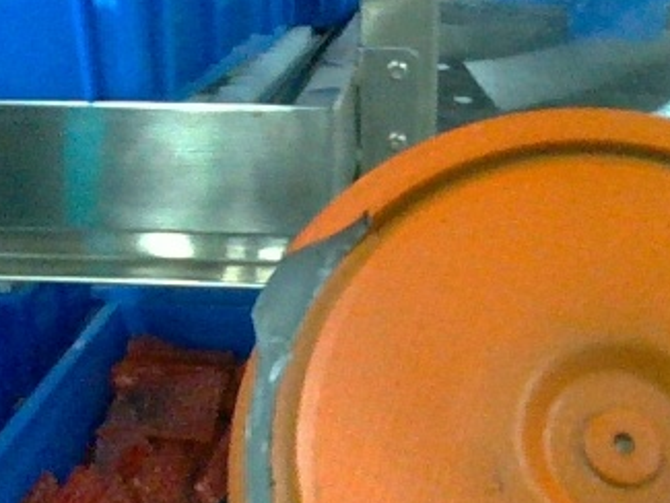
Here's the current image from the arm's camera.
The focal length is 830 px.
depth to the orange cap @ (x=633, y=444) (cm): 8.0
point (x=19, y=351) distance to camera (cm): 117.9
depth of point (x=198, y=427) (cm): 97.0
